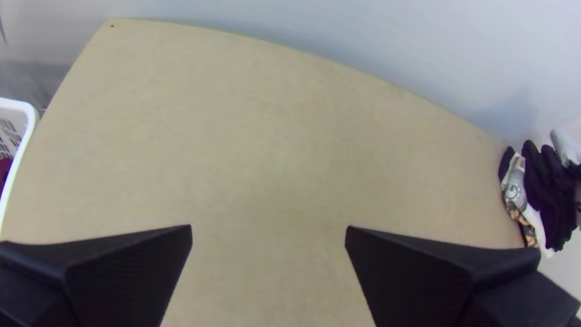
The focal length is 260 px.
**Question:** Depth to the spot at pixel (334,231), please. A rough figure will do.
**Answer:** Approx. 33 centimetres.

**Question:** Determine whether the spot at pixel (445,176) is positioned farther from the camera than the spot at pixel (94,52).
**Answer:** Yes.

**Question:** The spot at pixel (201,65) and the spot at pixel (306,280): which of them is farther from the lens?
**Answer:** The spot at pixel (201,65).

